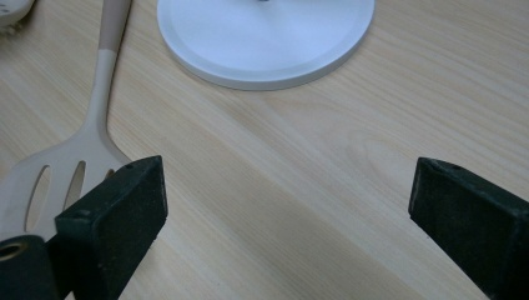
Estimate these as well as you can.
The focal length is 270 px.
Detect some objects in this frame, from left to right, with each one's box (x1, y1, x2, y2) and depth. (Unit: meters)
1. beige slotted spatula: [0, 0, 131, 240], 0.217 m
2. white round base: [157, 0, 374, 90], 0.239 m

